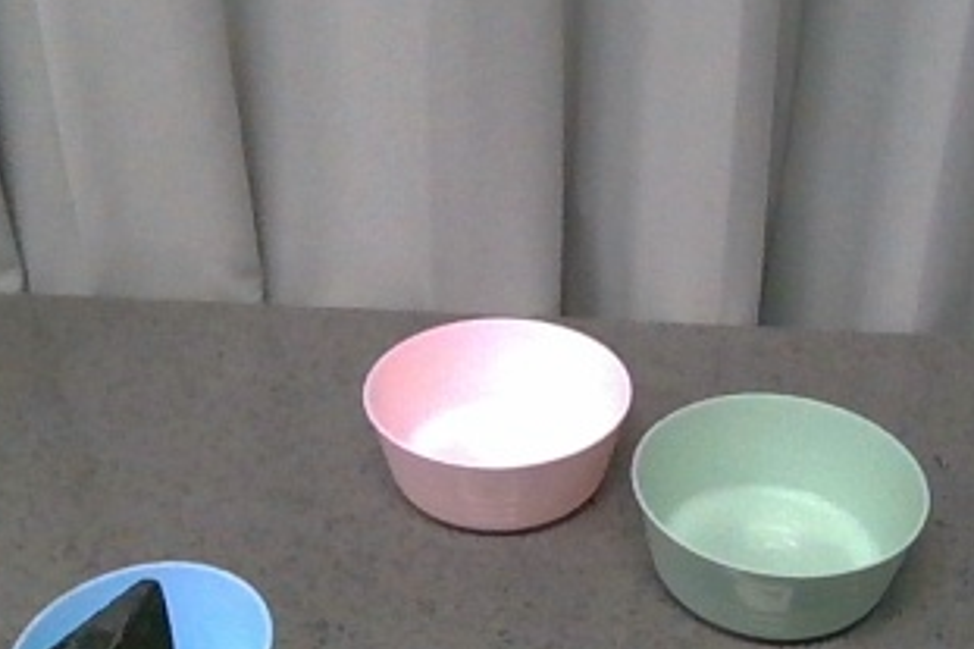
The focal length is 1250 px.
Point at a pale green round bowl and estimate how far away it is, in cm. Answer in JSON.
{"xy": [787, 506], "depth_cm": 55.3}
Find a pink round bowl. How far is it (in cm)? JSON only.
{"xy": [496, 415], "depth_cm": 61.2}
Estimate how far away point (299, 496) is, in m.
0.568
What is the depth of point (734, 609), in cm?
47.6
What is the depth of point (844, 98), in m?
0.671
